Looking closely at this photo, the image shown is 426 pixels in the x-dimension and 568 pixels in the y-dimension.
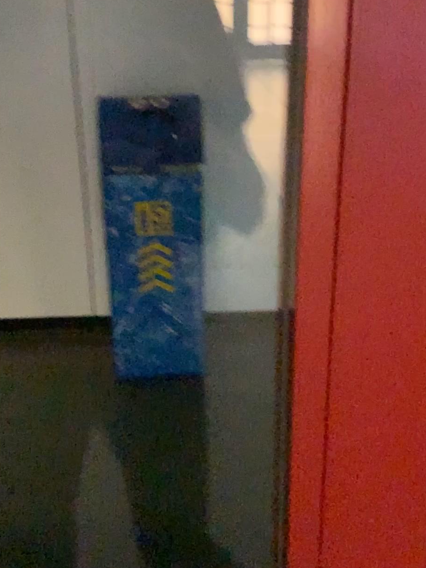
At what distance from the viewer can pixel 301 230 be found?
0.40 metres

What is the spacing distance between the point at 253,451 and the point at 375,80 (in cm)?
230

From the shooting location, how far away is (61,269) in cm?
104

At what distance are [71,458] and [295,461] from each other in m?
2.17

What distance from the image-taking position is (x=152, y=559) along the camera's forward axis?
6.81ft

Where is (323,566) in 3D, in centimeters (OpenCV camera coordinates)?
(7, 18, 48)

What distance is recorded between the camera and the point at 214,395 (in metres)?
2.86

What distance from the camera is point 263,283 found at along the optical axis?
3.30 meters

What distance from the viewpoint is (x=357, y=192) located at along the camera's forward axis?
383 millimetres

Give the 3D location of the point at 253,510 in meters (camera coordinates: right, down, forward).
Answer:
(0.12, 0.69, 2.28)

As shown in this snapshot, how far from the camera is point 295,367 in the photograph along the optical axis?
1.43ft

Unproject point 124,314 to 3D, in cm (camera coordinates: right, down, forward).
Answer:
(-13, 5, 110)

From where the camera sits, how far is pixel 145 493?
91.9 inches

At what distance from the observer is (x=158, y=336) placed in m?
1.13
